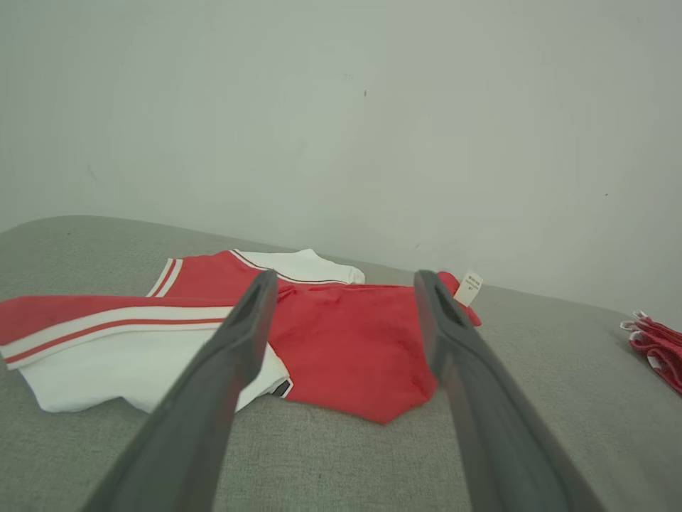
Question: What's the camera depth reading for the point at (481, 411)?
Answer: 64 mm

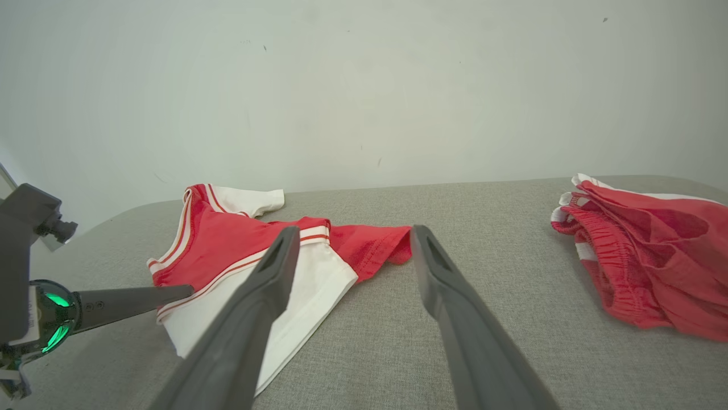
Question: What's the camera depth reading for the pale wall at pixel (364, 85)?
Answer: 508 mm

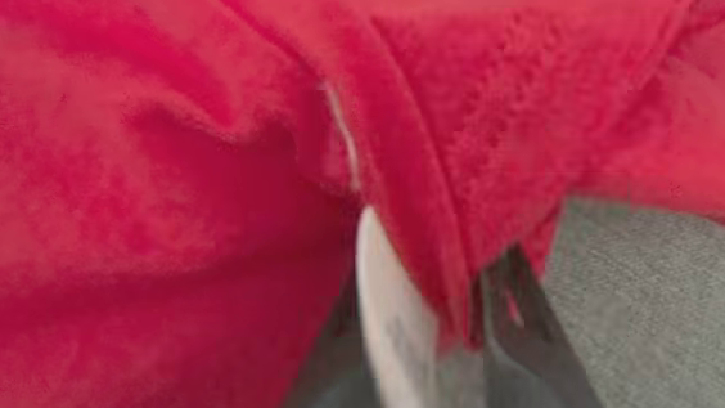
Question: What's the camera depth reading for the point at (627, 404)?
Answer: 112 mm

